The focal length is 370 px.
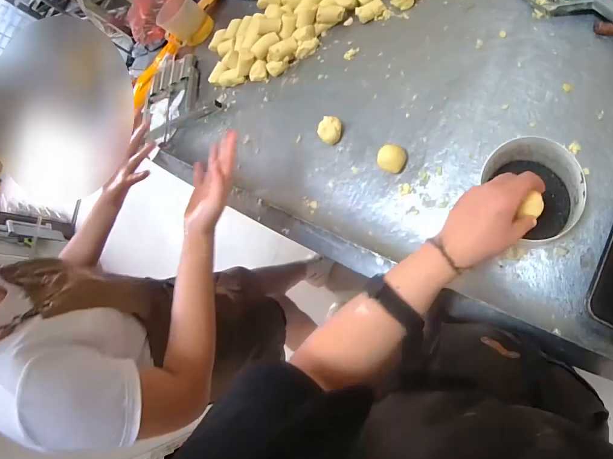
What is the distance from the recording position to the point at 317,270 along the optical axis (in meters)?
1.391

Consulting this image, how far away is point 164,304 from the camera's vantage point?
0.650m

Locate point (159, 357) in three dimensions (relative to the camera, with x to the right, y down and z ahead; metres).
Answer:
(-0.252, 0.194, 0.550)

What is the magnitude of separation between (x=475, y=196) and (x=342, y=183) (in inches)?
13.12

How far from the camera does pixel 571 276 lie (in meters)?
0.468

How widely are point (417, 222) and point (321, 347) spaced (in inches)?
12.43

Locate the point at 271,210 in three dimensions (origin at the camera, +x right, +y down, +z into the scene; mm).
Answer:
(-67, -35, 704)

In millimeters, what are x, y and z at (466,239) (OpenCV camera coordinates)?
(157, 9, 344)

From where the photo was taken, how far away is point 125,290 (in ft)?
1.631

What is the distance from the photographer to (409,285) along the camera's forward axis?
355 millimetres

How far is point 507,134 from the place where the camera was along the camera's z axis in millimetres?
542

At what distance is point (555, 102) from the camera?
1.676 feet

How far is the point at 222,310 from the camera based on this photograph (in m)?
0.811

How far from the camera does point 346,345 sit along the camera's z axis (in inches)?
13.93
